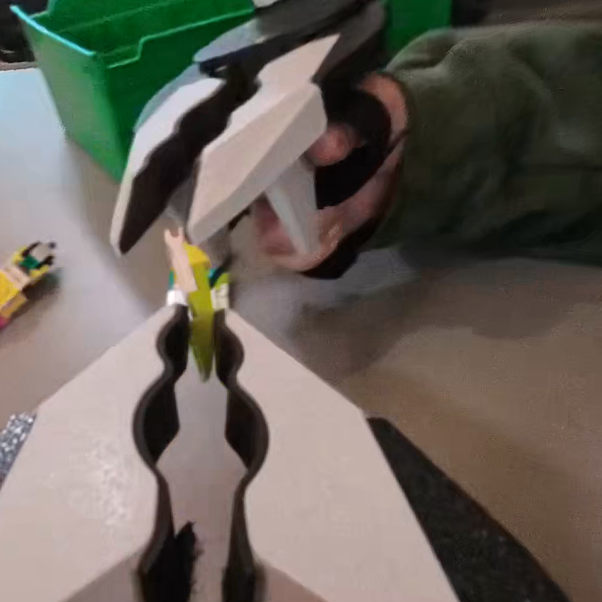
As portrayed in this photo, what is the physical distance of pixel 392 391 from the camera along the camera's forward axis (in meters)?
0.252

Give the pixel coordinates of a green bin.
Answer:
(134,54)

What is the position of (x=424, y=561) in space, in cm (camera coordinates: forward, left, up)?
(7.1, -1.5, -3.5)

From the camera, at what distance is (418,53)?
0.311 m

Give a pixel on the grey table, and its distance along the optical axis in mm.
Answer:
(494,455), 226 mm

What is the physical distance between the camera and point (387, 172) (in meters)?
0.275

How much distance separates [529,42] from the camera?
30.7 centimetres

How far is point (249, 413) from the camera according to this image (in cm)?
9.7

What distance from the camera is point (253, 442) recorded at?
0.315 feet

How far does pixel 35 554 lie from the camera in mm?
62

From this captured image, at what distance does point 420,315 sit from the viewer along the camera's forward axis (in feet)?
0.964
